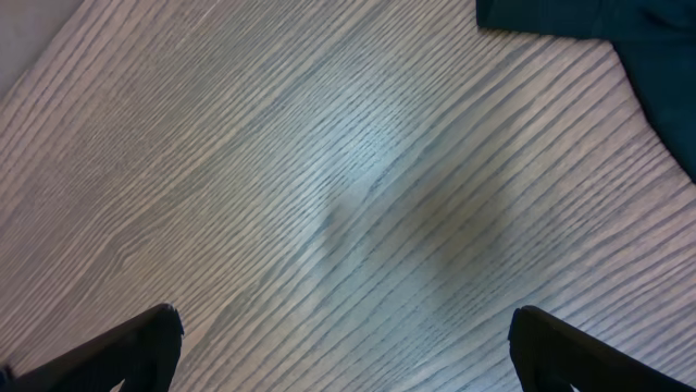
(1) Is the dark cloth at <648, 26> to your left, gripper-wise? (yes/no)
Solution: No.
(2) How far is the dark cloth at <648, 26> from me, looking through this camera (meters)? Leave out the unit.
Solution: 0.208
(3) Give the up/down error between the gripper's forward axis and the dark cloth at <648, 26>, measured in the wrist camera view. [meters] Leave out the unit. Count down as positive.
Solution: -0.075
